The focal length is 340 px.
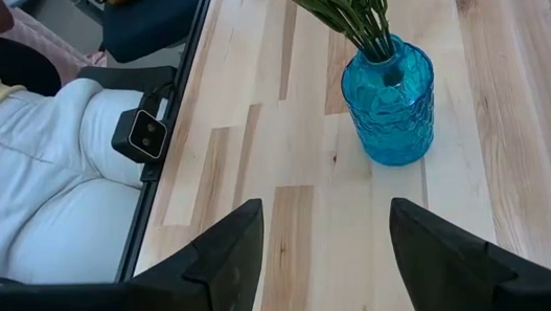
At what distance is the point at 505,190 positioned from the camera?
0.801 ft

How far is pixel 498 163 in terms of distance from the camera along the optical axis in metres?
0.25

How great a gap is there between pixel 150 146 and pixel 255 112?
0.403ft

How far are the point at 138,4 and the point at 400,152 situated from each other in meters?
1.28

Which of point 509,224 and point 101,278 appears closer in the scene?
point 509,224

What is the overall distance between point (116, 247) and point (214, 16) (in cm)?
40.4

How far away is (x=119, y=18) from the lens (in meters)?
1.27

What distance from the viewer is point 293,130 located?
0.35m

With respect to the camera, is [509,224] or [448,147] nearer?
[509,224]

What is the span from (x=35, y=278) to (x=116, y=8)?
3.510 feet

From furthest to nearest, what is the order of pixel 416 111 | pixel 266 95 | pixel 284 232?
pixel 266 95, pixel 284 232, pixel 416 111

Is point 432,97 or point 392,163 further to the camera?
point 392,163

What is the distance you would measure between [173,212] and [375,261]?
214mm

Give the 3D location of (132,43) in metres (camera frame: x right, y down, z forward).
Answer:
(-0.499, -0.391, 1.211)

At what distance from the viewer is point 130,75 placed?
864 mm

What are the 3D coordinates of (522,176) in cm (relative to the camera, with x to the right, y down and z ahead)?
(18.7, 1.6, 24.4)

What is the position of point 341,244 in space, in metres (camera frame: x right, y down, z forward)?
(0.055, 0.073, 0.276)

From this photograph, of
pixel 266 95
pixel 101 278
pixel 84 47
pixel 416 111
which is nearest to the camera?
pixel 416 111

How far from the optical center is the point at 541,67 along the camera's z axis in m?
0.28

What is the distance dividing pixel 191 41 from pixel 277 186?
28.2 cm

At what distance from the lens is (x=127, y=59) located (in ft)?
4.12

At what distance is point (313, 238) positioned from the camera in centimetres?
28.8

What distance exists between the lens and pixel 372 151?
276 mm
